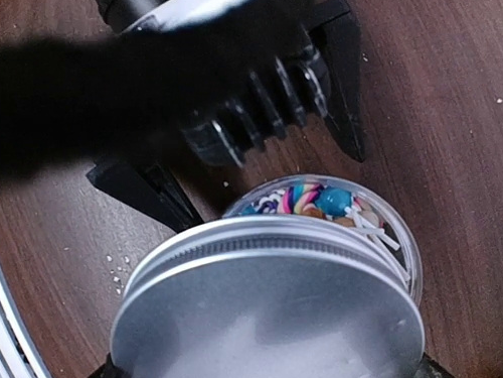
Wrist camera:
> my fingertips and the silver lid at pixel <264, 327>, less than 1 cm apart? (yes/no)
no
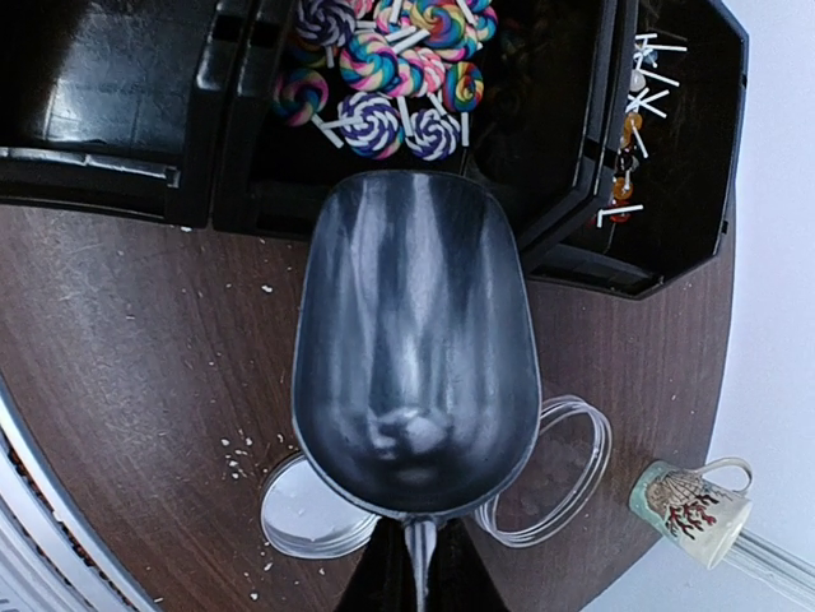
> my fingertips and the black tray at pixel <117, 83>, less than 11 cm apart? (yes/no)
no
